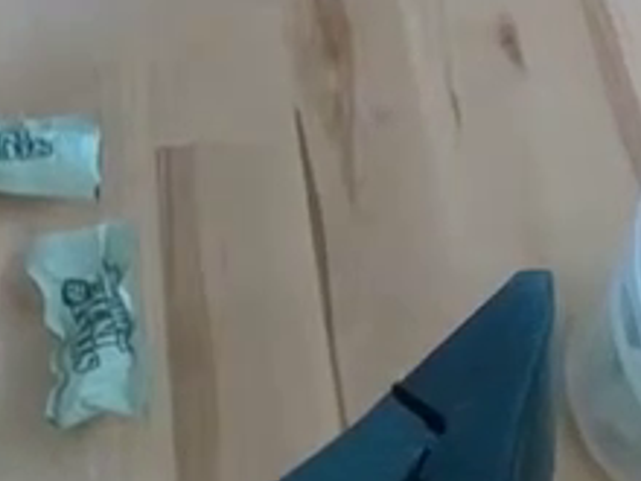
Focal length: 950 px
* **distance from camera to the surface at (461, 342):** 0.09 m
* **camera depth of the surface at (636, 18):** 0.37 m
* **farther target (the surface at (630, 392), the surface at (578, 327)):** the surface at (578, 327)
* **camera range to the surface at (190, 176):** 0.30 m
* **the surface at (470, 467) distance from lens:** 0.06 m
* **lens-to-surface at (254, 97) distance:** 0.32 m
* **the surface at (578, 327) → the surface at (461, 342) length:** 0.23 m
